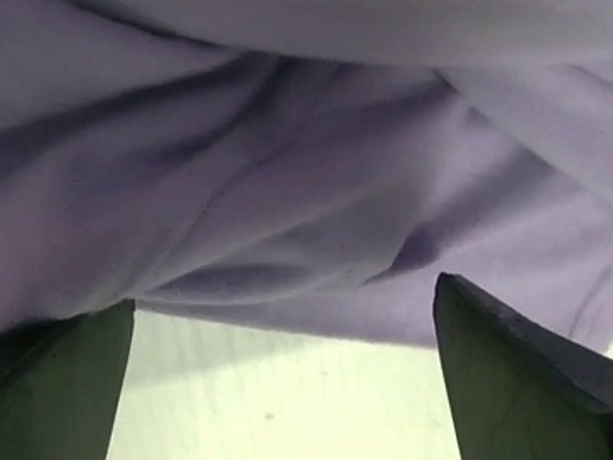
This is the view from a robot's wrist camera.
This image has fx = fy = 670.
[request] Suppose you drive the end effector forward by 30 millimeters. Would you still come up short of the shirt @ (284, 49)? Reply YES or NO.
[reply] NO
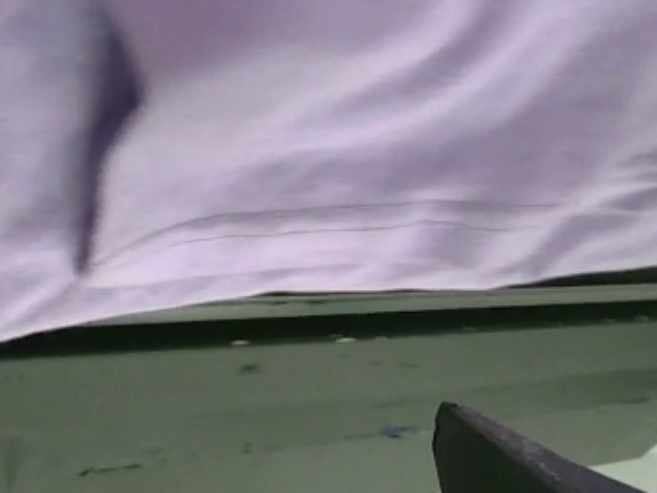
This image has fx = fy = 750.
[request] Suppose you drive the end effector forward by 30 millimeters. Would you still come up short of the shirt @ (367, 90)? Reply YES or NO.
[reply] YES
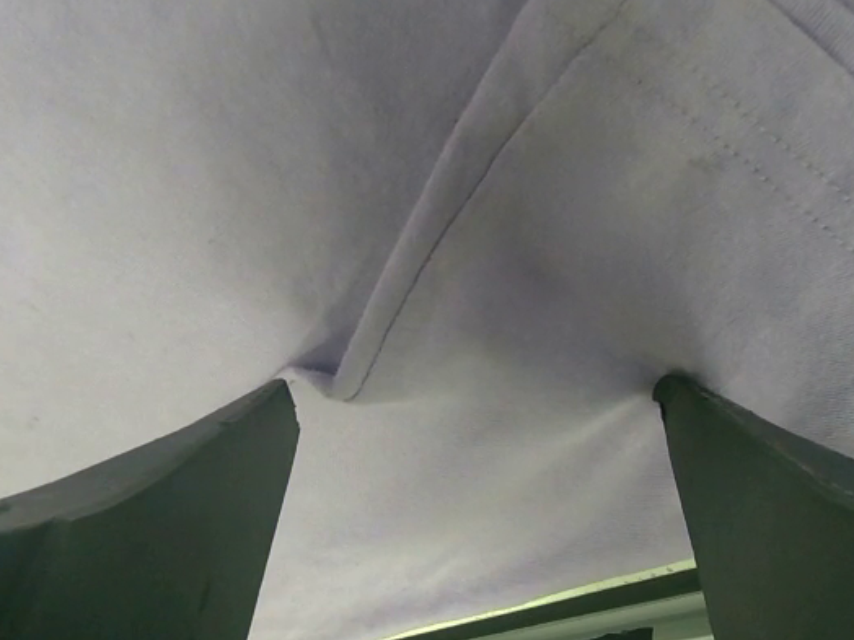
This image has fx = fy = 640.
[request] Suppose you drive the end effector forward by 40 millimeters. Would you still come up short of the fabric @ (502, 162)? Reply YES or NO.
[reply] NO
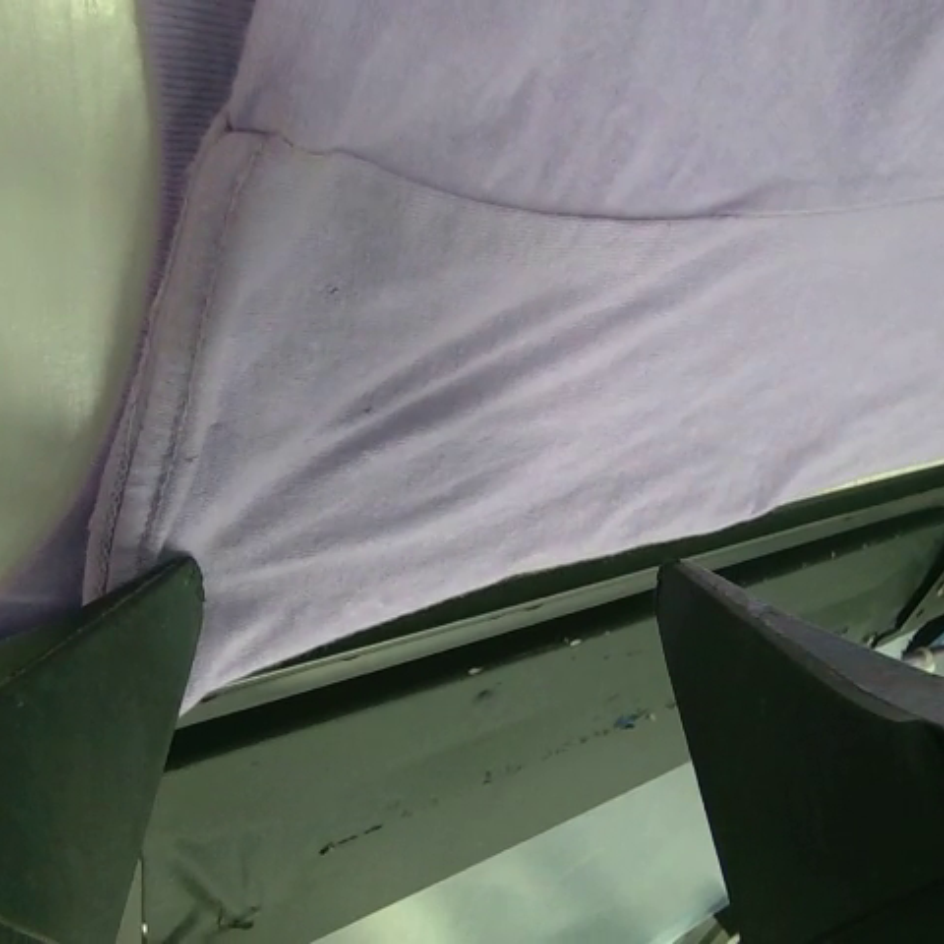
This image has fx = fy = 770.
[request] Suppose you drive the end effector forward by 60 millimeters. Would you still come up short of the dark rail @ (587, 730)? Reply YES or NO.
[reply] NO
